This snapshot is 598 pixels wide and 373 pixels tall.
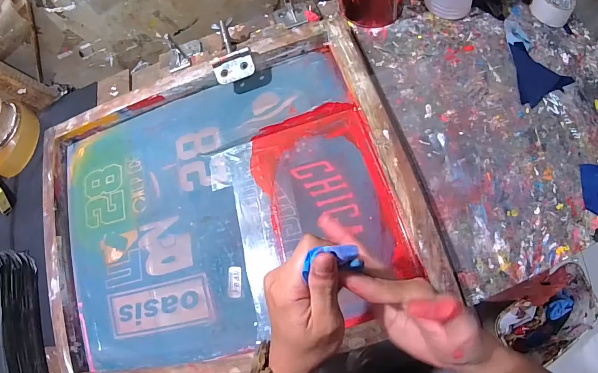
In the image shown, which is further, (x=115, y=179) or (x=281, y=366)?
(x=115, y=179)

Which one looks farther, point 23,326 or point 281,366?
point 23,326

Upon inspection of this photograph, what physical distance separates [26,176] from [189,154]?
37.8cm

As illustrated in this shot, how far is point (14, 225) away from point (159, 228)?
0.343 m

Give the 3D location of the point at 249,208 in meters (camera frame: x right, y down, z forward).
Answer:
(-0.066, 0.030, 0.516)

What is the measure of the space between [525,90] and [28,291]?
2.824 feet

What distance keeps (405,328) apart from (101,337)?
44.0cm

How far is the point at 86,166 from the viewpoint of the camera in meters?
0.592

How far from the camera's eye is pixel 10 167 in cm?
59.3

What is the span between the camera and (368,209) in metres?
0.494

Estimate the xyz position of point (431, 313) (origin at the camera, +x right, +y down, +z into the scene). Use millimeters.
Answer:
(88, 86, 239)

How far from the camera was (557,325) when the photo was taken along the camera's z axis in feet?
2.715

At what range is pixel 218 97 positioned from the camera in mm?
587

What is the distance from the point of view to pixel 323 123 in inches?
21.24

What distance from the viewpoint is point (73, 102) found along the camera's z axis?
659mm

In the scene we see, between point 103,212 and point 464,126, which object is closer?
point 464,126

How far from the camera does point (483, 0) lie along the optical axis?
0.542 meters

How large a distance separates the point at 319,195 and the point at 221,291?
181 millimetres

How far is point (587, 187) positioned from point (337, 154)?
0.380 metres

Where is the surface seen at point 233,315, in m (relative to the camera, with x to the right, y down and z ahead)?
(-0.083, 0.168, 0.475)

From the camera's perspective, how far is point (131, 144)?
58.8 cm
